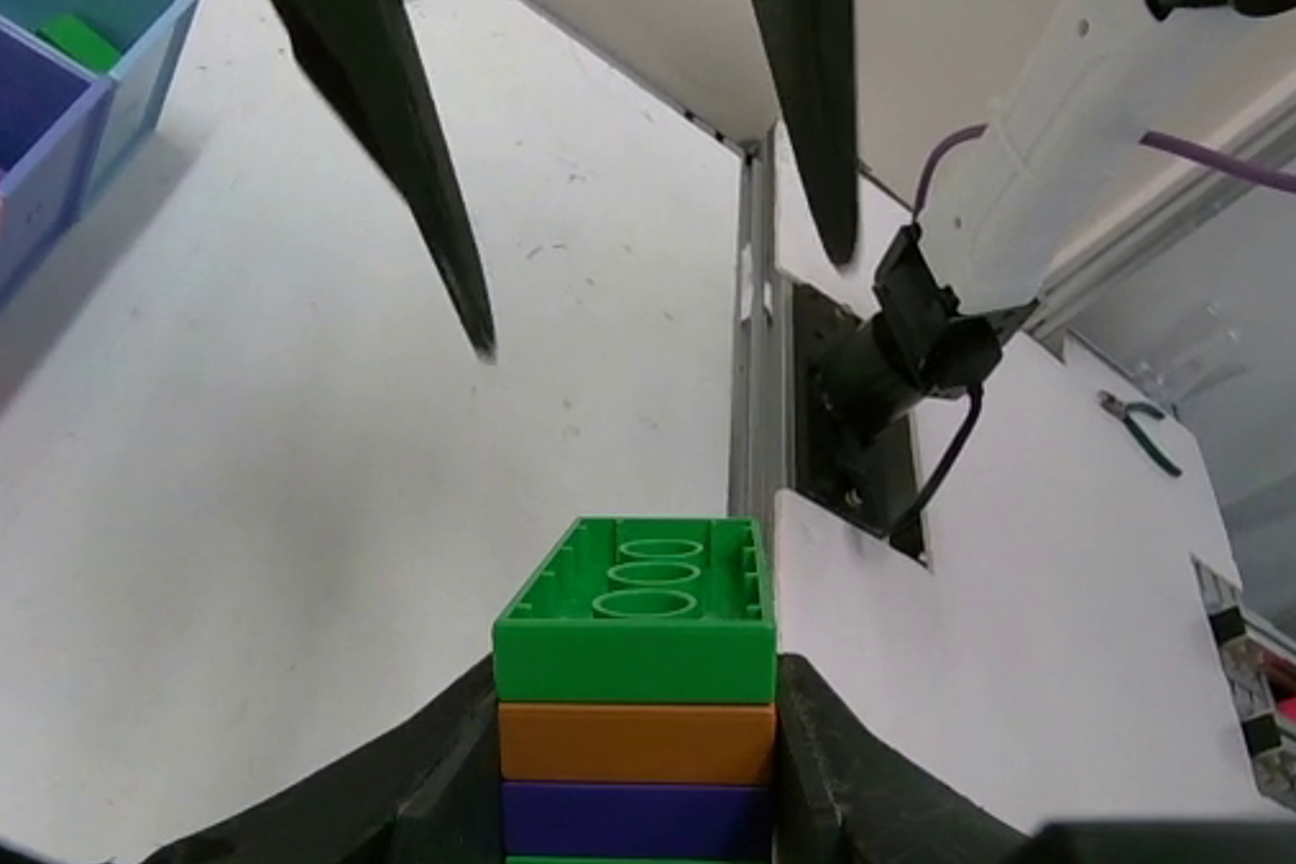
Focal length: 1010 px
Depth of the orange end brick at (594, 742) from the viewer?
Answer:
Looks like 4.5 inches.
What's the span of the orange end brick at (594, 742) along its longest direction?
Answer:
Estimated 1.2 inches.
